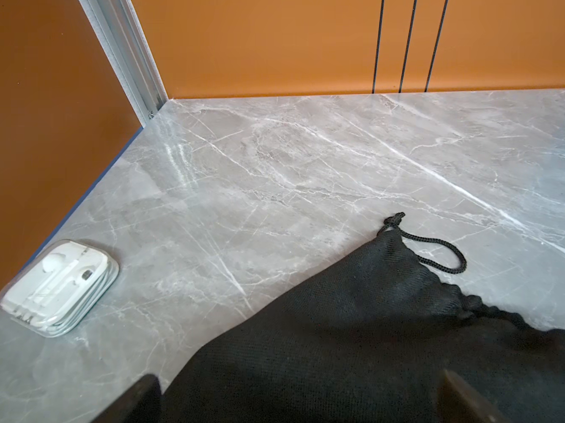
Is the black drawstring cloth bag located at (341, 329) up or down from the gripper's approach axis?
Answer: down
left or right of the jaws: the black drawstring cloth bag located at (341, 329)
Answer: right
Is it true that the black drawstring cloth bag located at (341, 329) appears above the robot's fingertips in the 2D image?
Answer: yes
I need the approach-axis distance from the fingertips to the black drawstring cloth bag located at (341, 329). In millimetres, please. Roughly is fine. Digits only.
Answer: 46
